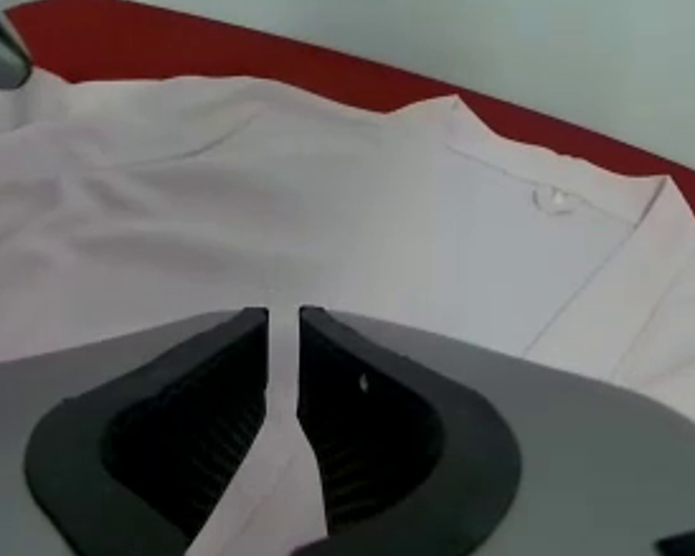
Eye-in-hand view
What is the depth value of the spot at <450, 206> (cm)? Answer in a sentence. The z-distance from the camera to the spot at <450, 206> is 23.2 cm.
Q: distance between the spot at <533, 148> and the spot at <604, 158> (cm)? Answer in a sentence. The spot at <533, 148> and the spot at <604, 158> sit about 8.5 cm from each other.
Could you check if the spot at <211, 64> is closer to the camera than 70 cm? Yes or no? Yes
